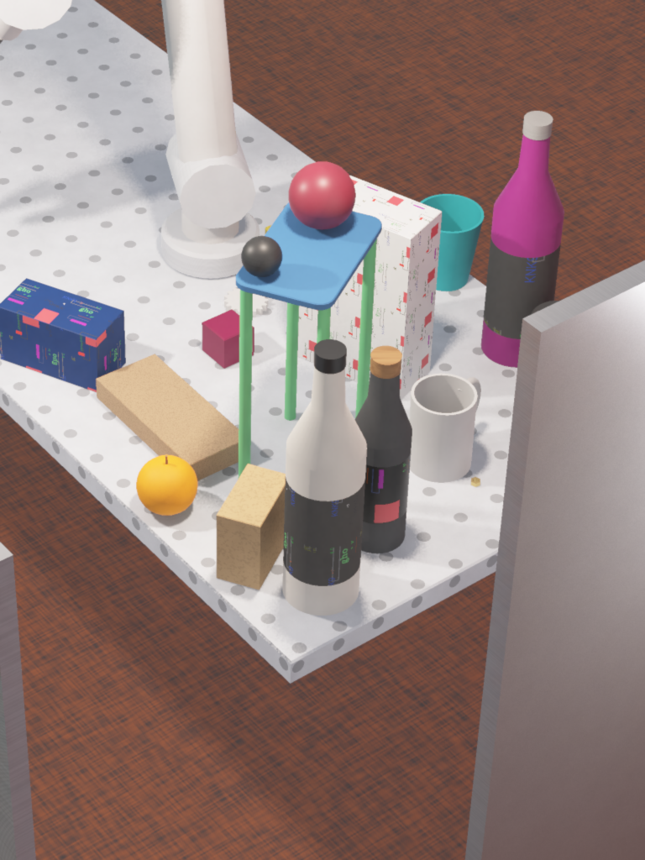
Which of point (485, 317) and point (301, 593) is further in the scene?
point (485, 317)

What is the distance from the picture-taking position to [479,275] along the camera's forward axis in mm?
4179

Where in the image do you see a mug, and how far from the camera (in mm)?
[443, 426], 2389 mm

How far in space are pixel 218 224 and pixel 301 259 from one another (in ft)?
1.35

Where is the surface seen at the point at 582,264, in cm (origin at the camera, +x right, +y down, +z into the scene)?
(47.0, -29.8, 421.4)

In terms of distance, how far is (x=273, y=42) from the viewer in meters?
4.78

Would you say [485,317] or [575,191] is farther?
[575,191]

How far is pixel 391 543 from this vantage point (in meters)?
2.35

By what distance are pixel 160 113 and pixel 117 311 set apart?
52.2cm

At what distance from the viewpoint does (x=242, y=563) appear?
2291mm

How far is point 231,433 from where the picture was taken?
2.45 metres

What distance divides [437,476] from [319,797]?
0.93m

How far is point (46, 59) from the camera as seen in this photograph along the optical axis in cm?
306.5

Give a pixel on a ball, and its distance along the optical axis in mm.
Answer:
(322,195), 2261 mm

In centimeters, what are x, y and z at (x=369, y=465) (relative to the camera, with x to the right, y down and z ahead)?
(4.6, 3.5, 228.0)

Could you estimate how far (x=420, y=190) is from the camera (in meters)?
4.38

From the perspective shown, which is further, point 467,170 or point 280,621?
point 467,170

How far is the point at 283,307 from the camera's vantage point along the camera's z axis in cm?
266.4

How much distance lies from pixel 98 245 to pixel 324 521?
2.225ft
